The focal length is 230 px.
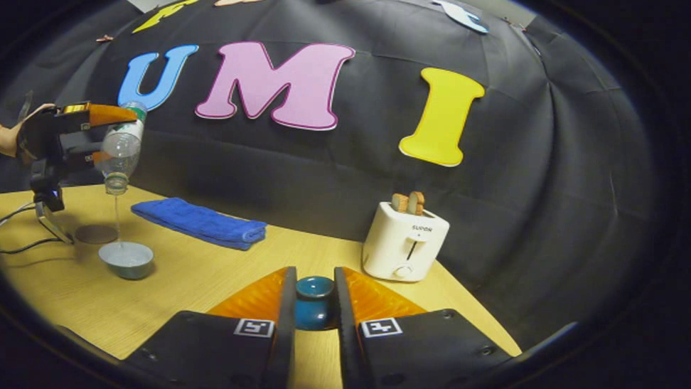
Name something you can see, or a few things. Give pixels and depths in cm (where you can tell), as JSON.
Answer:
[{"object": "coaster", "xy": [95, 233]}, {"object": "open teacup", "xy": [126, 259]}, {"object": "toaster", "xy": [404, 242], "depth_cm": 34.1}, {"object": "teacup lid", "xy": [315, 286], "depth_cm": 12.3}]

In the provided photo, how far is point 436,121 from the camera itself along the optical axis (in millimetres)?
505

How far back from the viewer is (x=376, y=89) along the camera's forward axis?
50.6cm

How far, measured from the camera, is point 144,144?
499 millimetres

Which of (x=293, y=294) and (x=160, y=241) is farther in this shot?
(x=160, y=241)

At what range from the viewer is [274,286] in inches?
4.39

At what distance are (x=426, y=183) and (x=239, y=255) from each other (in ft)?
1.494

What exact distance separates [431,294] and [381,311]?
32.2 centimetres

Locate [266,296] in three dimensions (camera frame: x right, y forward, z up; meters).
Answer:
(-0.038, 0.098, -0.059)

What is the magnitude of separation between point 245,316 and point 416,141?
527 millimetres

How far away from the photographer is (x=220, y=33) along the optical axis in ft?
1.532

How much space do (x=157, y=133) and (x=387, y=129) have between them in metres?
0.679

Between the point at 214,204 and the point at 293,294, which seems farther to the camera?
the point at 214,204

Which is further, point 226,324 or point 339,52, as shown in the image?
point 339,52

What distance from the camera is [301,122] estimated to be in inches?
20.14

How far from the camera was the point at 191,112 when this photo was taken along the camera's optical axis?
1.626 ft

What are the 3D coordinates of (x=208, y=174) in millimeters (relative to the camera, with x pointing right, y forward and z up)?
(-376, 542, 61)

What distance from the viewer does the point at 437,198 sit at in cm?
53.8
